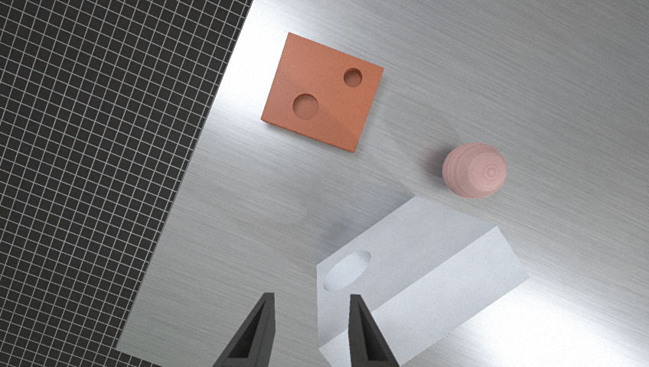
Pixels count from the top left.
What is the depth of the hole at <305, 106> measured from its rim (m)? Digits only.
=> 0.005
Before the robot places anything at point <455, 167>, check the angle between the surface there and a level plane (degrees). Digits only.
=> 64
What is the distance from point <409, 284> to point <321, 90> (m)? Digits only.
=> 0.135
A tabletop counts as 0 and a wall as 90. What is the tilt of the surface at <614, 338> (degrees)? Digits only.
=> 0
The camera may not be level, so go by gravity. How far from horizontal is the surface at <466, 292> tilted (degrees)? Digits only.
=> 0
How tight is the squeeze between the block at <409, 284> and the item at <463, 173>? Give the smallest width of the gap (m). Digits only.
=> 0.018
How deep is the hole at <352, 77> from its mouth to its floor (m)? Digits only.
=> 0.008
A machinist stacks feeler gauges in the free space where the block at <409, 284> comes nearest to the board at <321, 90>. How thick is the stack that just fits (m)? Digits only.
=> 0.056
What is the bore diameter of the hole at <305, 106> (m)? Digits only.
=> 0.018
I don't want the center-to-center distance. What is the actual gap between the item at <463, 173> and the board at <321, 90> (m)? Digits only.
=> 0.063
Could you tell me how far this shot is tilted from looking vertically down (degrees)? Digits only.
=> 6
